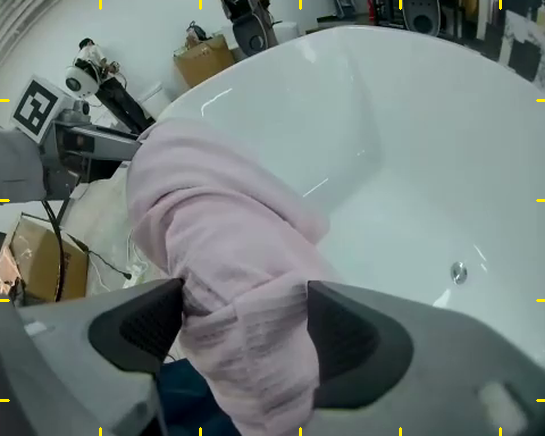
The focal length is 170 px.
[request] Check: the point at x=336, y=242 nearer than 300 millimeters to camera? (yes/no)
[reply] no
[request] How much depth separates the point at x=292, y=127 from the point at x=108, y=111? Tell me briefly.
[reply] 940 millimeters.
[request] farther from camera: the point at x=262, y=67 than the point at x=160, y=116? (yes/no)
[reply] yes
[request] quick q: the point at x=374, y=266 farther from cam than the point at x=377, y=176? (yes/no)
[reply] no
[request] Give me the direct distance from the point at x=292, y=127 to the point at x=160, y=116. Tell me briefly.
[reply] That's roughly 380 millimeters.
